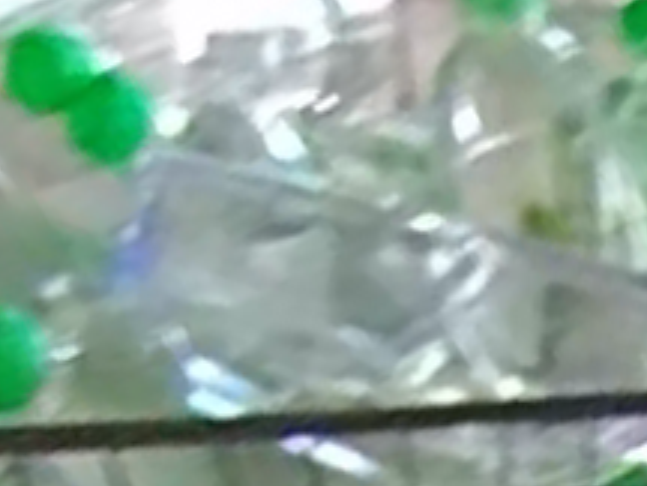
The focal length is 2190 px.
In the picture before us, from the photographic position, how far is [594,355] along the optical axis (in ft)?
2.47

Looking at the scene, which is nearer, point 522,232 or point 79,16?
point 522,232

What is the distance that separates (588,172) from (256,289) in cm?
13.4

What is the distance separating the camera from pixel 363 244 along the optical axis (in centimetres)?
73.3

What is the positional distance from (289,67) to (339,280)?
176mm

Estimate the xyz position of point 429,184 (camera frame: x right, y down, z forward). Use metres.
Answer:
(0.040, -0.022, 0.836)

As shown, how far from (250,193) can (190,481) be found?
4.57 inches

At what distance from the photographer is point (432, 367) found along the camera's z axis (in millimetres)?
739

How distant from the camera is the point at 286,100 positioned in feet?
2.89

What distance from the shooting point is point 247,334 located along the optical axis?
732 mm

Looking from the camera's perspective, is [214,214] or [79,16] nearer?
[214,214]

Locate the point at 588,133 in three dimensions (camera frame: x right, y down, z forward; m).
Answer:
(0.094, -0.039, 0.784)

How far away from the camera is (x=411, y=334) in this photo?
738 mm

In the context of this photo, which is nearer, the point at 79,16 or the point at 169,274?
the point at 169,274

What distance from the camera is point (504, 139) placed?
0.84 m

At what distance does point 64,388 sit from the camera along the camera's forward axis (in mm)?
645

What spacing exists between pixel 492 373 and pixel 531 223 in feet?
0.23

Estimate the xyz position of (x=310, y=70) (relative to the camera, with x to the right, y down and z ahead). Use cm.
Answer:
(-0.6, -7.0, 89.1)

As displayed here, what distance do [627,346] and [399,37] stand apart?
21.4 cm

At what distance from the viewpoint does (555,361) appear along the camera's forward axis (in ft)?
2.45
